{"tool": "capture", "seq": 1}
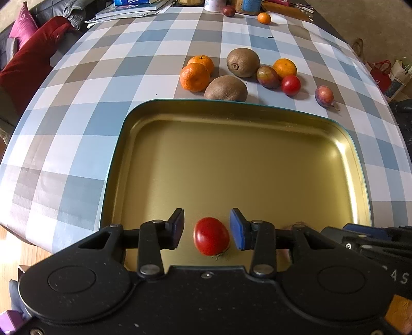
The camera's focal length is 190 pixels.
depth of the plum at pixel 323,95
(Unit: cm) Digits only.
26.3
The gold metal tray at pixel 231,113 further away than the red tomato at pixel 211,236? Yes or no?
yes
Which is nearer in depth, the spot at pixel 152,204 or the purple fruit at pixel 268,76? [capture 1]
spot at pixel 152,204
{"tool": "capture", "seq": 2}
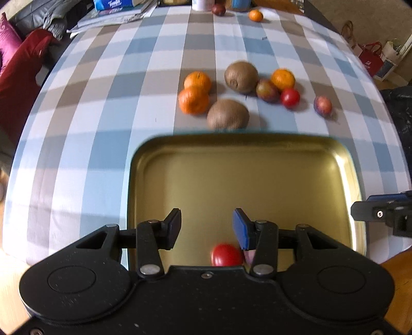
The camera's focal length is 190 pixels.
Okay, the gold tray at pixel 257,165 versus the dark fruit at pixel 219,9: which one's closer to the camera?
gold tray
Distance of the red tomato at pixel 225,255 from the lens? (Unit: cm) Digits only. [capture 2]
19.4
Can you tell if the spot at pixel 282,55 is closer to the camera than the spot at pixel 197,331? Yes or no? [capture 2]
no
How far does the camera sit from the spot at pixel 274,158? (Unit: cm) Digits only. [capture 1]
23.7
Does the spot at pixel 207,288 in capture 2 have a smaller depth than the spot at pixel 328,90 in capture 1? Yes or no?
yes
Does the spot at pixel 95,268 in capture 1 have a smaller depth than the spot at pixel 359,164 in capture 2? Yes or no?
yes
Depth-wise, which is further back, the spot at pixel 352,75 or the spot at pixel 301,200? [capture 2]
spot at pixel 352,75
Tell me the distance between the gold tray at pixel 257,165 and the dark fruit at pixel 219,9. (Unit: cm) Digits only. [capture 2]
43.2
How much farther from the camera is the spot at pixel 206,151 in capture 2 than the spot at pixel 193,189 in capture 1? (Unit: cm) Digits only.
4.1
